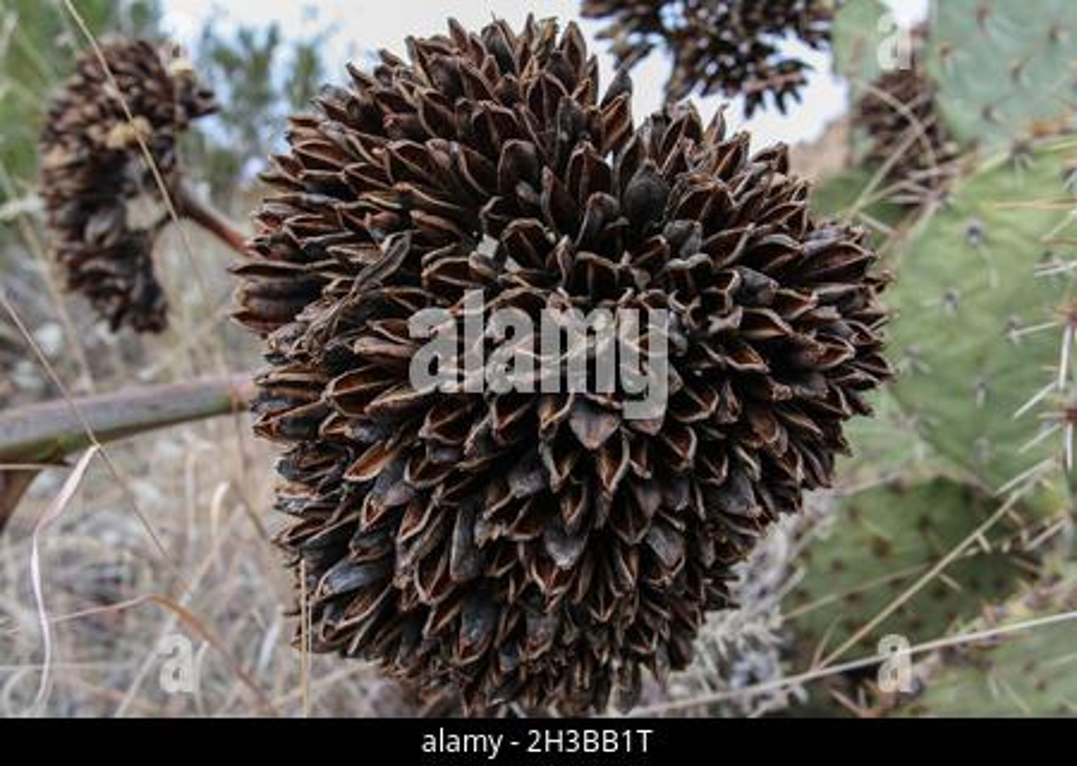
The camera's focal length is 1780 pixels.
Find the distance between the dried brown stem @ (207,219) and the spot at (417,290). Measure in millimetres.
Approx. 381 millimetres

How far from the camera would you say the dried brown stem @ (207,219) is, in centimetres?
Approx. 120 centimetres

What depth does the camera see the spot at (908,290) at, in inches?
Approx. 45 inches

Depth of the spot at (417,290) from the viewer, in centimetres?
Approx. 86 centimetres

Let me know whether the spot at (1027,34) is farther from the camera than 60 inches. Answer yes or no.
No

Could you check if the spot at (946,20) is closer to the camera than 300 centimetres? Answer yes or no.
Yes

